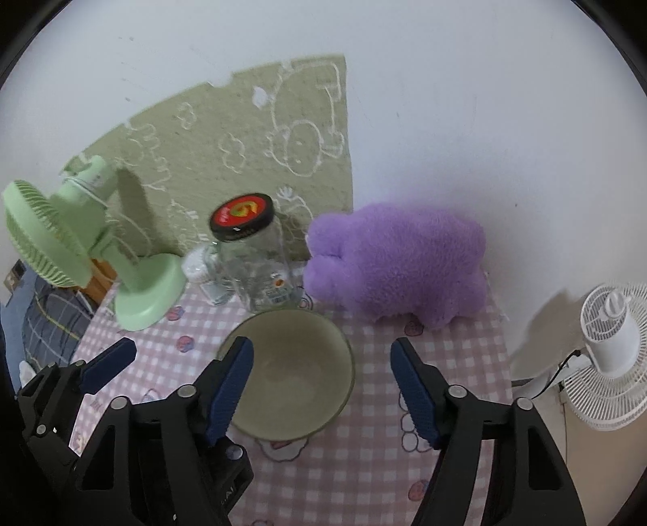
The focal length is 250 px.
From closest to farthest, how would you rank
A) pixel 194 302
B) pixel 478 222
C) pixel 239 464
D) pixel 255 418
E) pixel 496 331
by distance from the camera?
1. pixel 239 464
2. pixel 255 418
3. pixel 496 331
4. pixel 478 222
5. pixel 194 302

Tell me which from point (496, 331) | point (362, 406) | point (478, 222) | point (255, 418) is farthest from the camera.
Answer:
point (478, 222)

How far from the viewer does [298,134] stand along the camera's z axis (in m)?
0.249

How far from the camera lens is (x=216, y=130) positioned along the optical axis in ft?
0.824

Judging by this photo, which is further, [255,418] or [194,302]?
[194,302]

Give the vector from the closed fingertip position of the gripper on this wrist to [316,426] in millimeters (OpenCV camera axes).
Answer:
(-5, 76, 35)

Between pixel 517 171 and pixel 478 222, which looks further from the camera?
pixel 478 222

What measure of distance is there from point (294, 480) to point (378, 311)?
206 mm

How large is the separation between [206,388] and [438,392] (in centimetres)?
8.2

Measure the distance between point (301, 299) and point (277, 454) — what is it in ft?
0.651

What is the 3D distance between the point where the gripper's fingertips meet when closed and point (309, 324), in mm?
104

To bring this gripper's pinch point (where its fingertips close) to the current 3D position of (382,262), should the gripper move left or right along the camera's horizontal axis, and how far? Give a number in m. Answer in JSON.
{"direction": "right", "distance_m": 0.063}

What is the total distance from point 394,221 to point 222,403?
0.239 metres

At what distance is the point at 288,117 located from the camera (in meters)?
0.234

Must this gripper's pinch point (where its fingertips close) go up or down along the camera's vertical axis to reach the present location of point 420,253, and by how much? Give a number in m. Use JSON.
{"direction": "up", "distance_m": 0.061}

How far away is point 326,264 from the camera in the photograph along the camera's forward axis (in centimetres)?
29.4

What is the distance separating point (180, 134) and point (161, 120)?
4.0cm

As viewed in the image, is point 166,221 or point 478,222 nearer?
point 478,222

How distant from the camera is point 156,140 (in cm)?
26.0

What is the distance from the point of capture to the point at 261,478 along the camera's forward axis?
0.184 meters

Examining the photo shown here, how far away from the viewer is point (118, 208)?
14.31 inches

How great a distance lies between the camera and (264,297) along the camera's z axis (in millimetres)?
293

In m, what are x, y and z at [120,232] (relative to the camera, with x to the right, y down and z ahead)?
(-0.444, -0.100, 0.411)

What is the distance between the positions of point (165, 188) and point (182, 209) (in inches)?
1.90

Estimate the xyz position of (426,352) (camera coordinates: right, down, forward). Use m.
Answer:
(0.121, 0.086, 0.259)

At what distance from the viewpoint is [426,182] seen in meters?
0.265

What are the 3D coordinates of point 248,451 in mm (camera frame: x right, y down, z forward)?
(-76, 181, 205)
